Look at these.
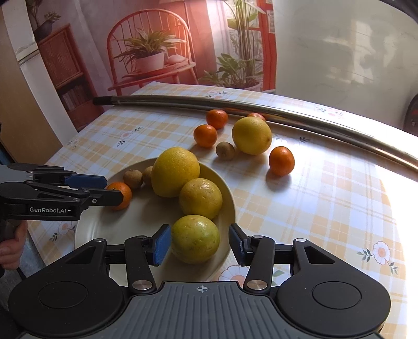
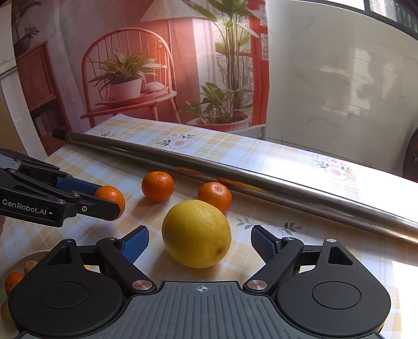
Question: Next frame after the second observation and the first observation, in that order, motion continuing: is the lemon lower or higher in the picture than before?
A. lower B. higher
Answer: B. higher

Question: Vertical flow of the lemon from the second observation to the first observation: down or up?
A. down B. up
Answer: B. up

